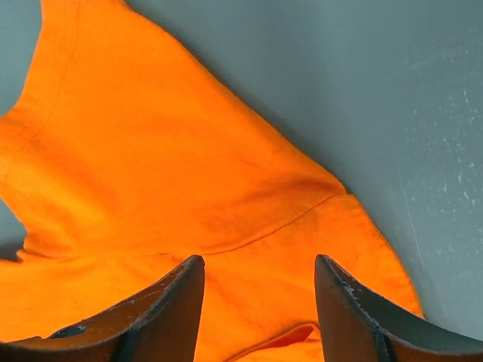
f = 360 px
From the hand's current position, the orange fabric at column 158, row 165 is to the left.
The estimated depth of the orange fabric at column 158, row 165 from the camera is 8 inches.
